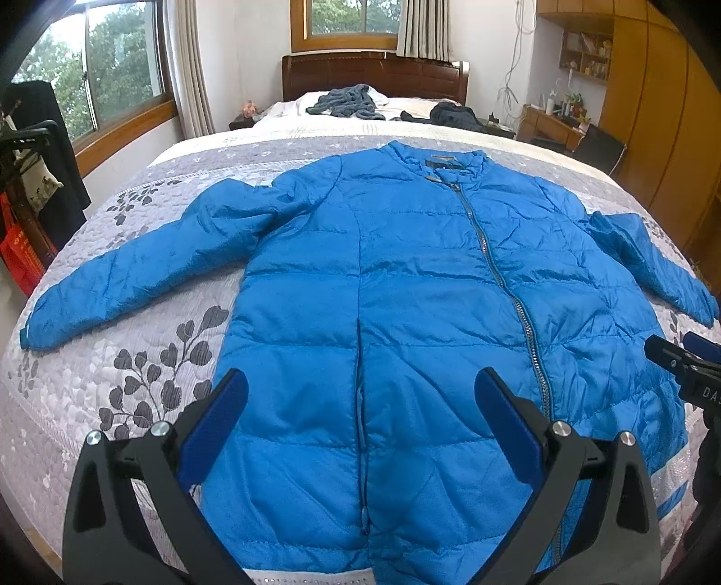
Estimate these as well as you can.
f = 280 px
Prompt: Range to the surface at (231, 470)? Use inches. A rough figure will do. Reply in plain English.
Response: It's roughly 5 inches from the lens.

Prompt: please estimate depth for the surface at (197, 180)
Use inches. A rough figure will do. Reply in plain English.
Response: Looks like 16 inches.

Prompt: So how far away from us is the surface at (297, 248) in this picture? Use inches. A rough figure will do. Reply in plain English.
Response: 9 inches, roughly.

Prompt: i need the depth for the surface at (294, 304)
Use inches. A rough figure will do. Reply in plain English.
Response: About 8 inches from the camera.

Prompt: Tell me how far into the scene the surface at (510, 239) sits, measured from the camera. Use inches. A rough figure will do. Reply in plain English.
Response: Depth: 11 inches.

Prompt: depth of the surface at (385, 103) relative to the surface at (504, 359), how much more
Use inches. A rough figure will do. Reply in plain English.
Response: I'd say 71 inches.

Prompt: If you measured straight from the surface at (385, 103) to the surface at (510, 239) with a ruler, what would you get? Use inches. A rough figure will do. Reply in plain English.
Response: Approximately 92 inches.

